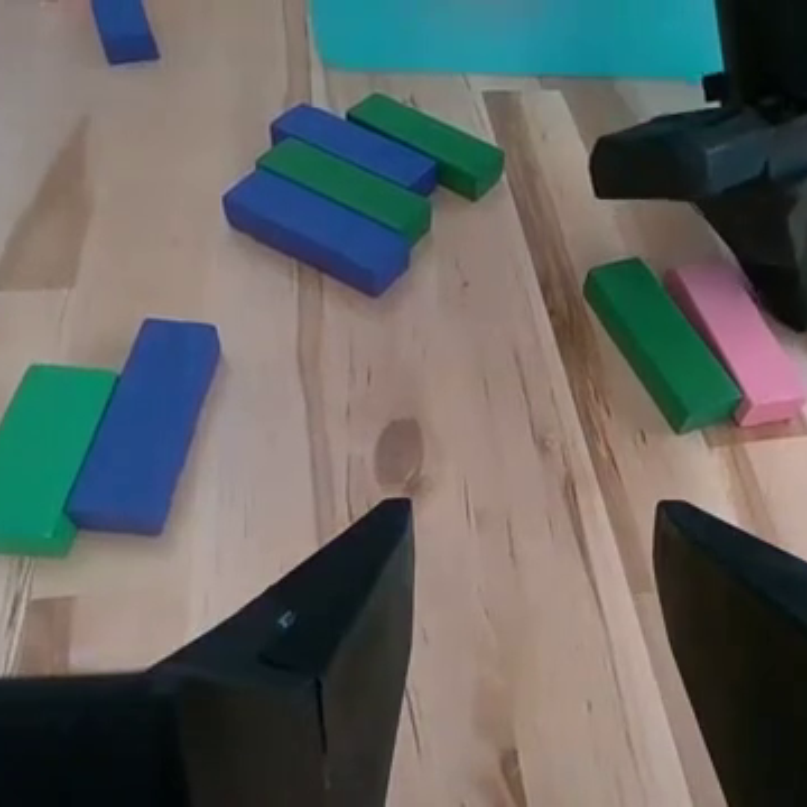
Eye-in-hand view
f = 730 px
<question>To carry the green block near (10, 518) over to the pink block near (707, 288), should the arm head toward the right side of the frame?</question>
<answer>yes</answer>
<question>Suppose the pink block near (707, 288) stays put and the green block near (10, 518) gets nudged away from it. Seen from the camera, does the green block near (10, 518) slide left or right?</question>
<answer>left</answer>
